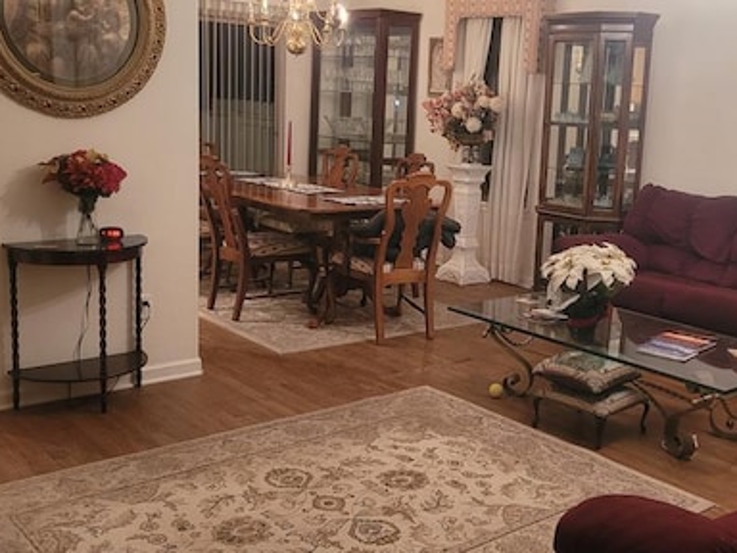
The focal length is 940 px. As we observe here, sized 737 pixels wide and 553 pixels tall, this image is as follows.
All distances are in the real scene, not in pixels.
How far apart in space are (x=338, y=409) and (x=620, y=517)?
2.39 metres

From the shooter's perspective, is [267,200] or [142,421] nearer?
[142,421]

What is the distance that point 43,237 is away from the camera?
4052 mm

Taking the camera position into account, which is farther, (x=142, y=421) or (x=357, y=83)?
(x=357, y=83)

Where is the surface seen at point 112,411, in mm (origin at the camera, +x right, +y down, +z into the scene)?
(-1100, 582, 4086)

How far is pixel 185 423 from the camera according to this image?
3.96m

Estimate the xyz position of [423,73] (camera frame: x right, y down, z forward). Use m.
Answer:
(0.45, -1.66, 7.66)

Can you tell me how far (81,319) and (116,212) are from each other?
501 millimetres

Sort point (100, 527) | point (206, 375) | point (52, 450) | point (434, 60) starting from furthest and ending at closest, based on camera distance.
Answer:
point (434, 60) > point (206, 375) > point (52, 450) > point (100, 527)

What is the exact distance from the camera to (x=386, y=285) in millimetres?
5360

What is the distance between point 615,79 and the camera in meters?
5.91

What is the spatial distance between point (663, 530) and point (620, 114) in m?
4.52

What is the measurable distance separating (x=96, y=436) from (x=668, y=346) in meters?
2.33

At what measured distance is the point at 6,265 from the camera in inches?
157

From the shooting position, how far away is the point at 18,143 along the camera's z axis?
154 inches

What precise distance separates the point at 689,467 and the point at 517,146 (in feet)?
12.3

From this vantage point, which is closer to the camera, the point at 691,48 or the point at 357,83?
the point at 691,48

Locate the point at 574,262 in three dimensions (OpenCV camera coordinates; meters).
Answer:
(0.87, -0.06, 3.92)

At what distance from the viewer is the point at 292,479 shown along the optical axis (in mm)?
3374

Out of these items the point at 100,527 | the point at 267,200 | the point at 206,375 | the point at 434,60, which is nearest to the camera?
the point at 100,527

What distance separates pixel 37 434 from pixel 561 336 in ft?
7.06

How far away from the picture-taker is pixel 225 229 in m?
5.80

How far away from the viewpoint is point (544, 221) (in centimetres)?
645
